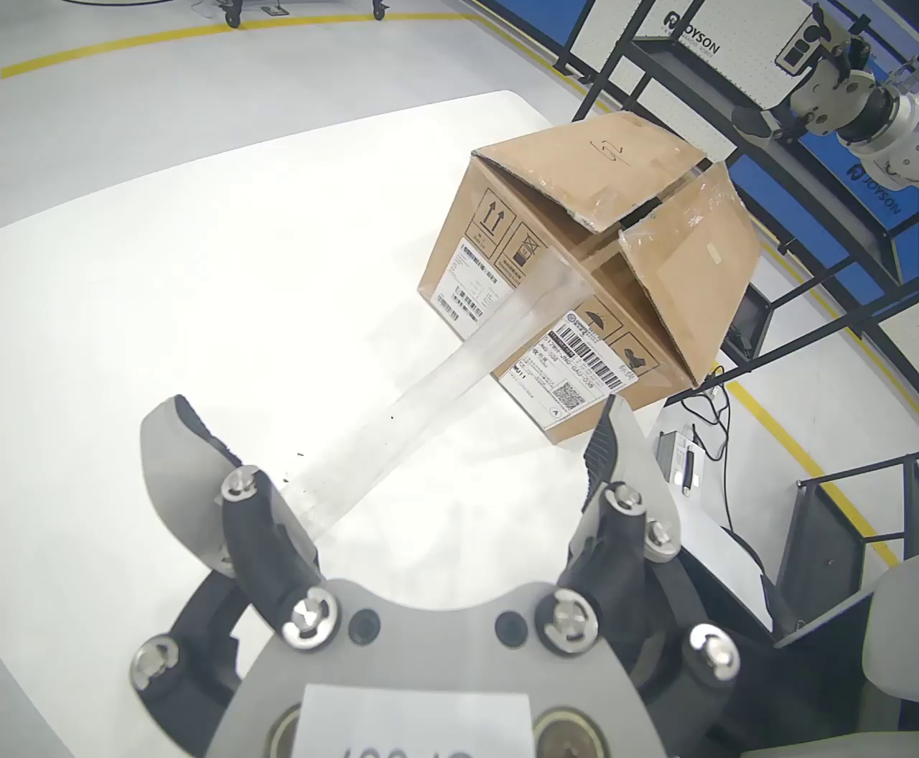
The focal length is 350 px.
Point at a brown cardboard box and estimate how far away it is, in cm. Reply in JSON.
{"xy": [665, 243], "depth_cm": 26.1}
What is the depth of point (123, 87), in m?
1.206
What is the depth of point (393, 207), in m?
0.435
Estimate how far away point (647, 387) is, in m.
0.260
